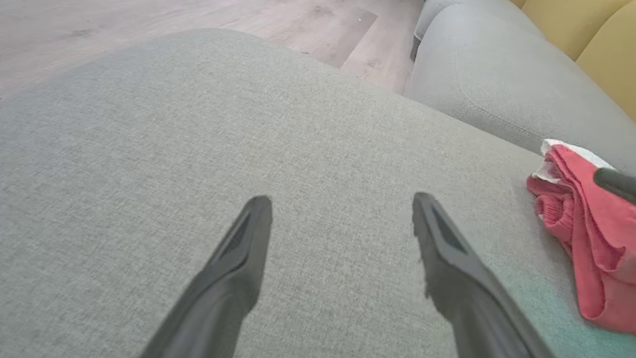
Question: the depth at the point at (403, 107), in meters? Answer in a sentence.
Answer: The depth of the point at (403, 107) is 0.423 m.

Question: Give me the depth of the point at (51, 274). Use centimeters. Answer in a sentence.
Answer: The point at (51, 274) is at a depth of 17.3 cm.

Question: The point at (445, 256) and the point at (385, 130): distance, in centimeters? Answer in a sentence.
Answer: The straight-line distance between the point at (445, 256) and the point at (385, 130) is 28.3 cm.

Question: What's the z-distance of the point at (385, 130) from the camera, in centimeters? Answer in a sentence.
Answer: The point at (385, 130) lies at roughly 35.1 cm from the camera.

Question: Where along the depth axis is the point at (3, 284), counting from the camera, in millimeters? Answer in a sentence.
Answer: Relative to the camera, the point at (3, 284) sits at a depth of 165 mm.

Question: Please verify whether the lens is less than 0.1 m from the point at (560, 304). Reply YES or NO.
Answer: NO.

